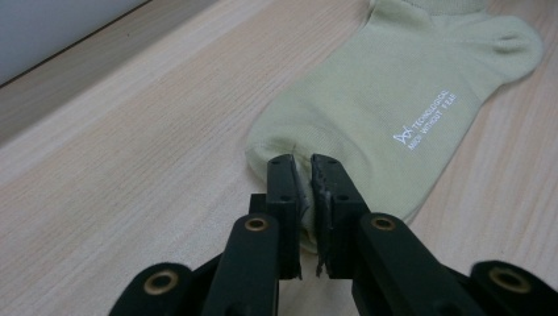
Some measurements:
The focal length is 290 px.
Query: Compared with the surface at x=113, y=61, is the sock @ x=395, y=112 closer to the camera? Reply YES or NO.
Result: YES
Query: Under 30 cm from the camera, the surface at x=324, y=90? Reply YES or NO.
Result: YES
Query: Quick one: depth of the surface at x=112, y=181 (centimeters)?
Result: 11.9
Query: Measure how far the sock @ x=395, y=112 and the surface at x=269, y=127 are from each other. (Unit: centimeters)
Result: 5.9
